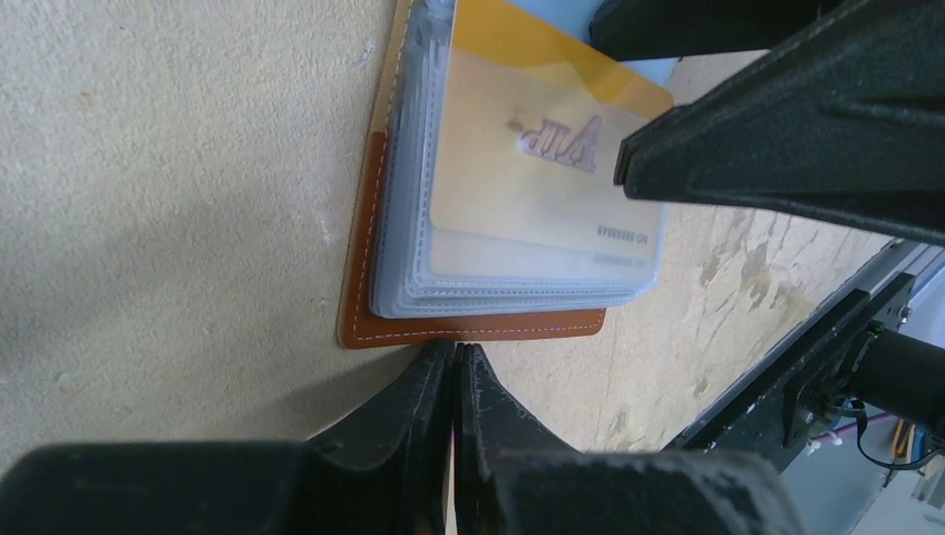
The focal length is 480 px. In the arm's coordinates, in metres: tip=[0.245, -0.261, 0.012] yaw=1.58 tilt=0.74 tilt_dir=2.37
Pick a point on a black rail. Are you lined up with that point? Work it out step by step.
Black rail: pixel (814, 368)
Spot straight below the gripper: (445, 342)
Error right in the image ≈ 0.318 m
Error up in the image ≈ -0.113 m
Image right, in the arm's axes = (cos(yaw), sin(yaw)) = (cos(1.58), sin(1.58)) = (-0.009, 1.000)
Image up, in the arm's axes = (-sin(yaw), cos(yaw)) = (-1.000, -0.009)
Move = error right × image right + error up × image up = 0.318 × (-0.009, 1.000) + (-0.113) × (-1.000, -0.009) = (0.110, 0.319) m
Target = tip + move = (0.245, -0.261) + (0.110, 0.319) = (0.355, 0.058) m
Length of the move = √(0.110² + 0.319²) = 0.337 m
Lined up (within 0.02 m)? 0.337 ≥ 0.02, so no
